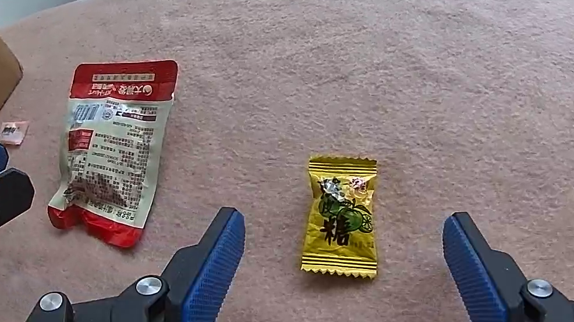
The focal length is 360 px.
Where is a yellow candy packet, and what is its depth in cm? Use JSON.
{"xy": [340, 226], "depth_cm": 12.9}
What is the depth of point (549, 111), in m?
0.151
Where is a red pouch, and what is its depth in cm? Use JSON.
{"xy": [120, 103], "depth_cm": 16.8}
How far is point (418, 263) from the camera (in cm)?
12.3
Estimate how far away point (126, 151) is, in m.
0.159
